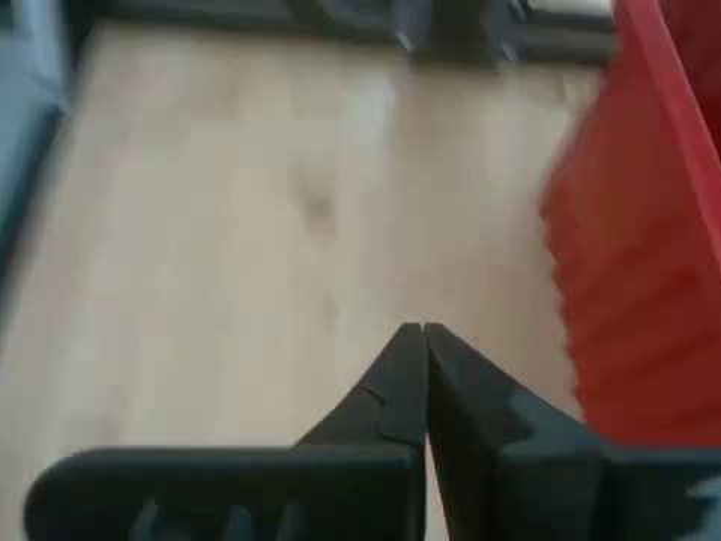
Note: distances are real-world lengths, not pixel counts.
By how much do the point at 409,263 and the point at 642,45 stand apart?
21.2cm

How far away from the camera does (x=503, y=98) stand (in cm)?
46.6

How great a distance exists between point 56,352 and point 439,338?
336mm

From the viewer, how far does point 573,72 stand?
48.5cm

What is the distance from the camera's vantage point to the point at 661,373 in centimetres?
24.8

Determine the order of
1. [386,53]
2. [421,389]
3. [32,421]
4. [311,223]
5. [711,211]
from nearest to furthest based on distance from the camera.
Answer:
[421,389], [711,211], [32,421], [311,223], [386,53]

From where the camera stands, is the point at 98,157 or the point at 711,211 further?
the point at 98,157

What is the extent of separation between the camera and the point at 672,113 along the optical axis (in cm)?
21.7

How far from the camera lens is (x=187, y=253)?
0.38 m

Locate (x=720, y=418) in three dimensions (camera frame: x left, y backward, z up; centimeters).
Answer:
(-15.6, -20.4, -6.4)

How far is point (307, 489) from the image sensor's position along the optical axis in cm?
3.5

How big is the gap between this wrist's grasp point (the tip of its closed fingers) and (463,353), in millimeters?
22

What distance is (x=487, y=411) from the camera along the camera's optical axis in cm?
6.7

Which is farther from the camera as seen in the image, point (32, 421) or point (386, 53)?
point (386, 53)

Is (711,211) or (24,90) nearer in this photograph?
(711,211)

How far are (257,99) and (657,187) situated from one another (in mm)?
334

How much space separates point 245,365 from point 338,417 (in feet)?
0.97

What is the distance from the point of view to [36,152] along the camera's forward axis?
403 millimetres

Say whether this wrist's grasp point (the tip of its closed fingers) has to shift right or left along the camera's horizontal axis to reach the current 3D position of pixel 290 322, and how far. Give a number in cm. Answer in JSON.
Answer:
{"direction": "left", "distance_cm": 6.6}

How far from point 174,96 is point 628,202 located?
374 millimetres

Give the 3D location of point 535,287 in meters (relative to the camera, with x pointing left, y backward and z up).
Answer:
(-0.141, -0.388, -0.014)

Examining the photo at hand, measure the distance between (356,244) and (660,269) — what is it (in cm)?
21.7

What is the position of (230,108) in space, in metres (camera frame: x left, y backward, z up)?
(0.115, -0.436, 0.143)

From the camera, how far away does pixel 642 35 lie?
0.24 meters

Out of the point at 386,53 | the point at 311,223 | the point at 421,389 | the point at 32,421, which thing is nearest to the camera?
the point at 421,389

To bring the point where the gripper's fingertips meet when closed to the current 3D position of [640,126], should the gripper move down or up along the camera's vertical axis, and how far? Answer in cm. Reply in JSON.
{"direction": "up", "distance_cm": 9.5}

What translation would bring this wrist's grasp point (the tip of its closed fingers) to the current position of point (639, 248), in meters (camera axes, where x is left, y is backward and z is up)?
(-0.141, -0.157, 0.030)
